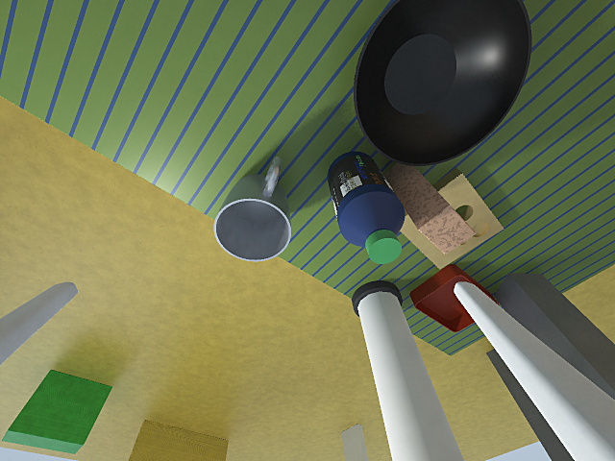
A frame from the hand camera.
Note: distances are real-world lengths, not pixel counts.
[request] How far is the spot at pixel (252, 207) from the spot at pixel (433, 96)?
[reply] approx. 27.1 cm
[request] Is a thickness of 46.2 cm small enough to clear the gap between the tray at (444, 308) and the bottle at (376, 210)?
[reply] nope
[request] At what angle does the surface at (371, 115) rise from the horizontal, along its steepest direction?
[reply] approx. 47 deg
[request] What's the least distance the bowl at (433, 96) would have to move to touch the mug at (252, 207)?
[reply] approx. 9.4 cm
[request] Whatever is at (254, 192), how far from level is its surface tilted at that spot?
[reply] approx. 88 deg
